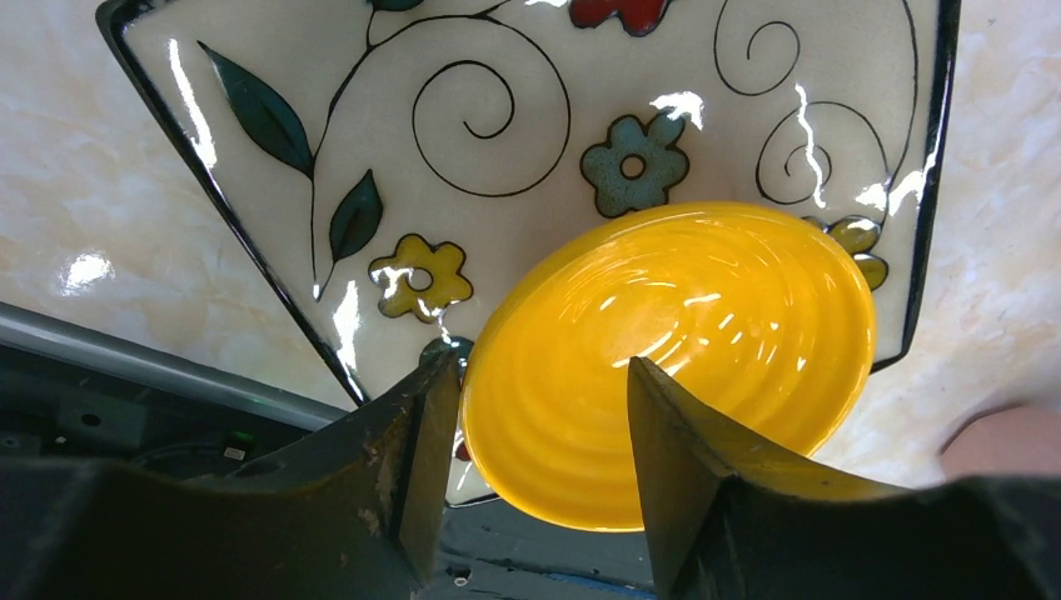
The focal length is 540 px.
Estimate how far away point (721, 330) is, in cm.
18.2
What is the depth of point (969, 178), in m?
0.205
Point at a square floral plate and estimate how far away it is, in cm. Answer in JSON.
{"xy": [414, 136], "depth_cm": 15.7}
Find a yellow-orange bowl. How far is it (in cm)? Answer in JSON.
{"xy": [708, 286], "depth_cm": 17.3}
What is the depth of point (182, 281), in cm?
18.3
